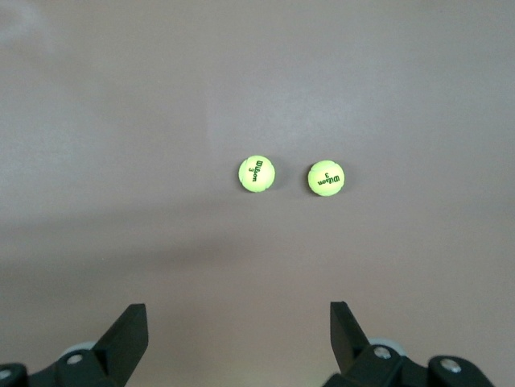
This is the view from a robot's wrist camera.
the tennis ball @ [256, 173] target offset from the gripper tips: 0.009 m right / 0.051 m up / 0.413 m forward
